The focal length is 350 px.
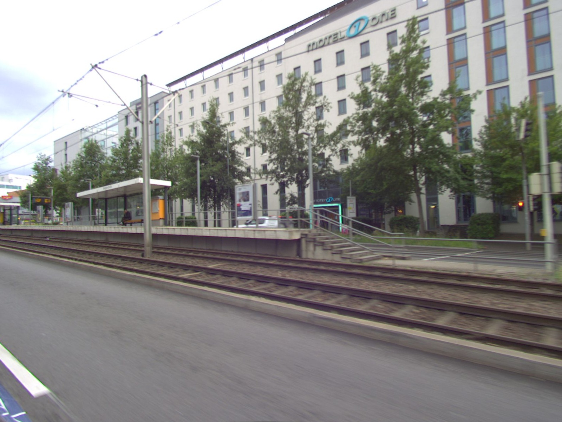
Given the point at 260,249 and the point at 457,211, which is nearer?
the point at 260,249

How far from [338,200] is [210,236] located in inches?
896

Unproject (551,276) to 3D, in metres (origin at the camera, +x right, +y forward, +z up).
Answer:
(6.86, 9.18, -1.63)

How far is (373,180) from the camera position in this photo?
30.8m

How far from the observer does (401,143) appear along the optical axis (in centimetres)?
2228

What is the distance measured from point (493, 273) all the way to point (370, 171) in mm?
15608

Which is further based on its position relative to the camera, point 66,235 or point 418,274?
point 66,235

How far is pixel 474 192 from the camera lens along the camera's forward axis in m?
25.7

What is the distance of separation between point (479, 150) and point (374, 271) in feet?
83.6

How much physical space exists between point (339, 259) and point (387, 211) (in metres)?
21.9

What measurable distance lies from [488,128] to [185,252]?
23.4 metres

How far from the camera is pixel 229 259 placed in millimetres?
14246

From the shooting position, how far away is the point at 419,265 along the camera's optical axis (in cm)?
1175

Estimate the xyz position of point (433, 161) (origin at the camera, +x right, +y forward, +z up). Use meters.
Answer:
(8.96, 20.93, 2.80)

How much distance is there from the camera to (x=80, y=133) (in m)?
78.1

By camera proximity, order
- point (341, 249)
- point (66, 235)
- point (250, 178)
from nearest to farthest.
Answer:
point (341, 249), point (66, 235), point (250, 178)

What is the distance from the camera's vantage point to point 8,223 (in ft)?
164

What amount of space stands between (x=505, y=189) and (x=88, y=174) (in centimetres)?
5915

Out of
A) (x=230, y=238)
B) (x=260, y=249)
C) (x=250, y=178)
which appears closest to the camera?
(x=260, y=249)

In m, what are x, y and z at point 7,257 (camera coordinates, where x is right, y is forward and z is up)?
(-10.57, 13.15, -1.76)

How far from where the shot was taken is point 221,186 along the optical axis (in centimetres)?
3536

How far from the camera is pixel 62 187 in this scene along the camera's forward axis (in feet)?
216

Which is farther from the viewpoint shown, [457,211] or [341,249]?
[457,211]
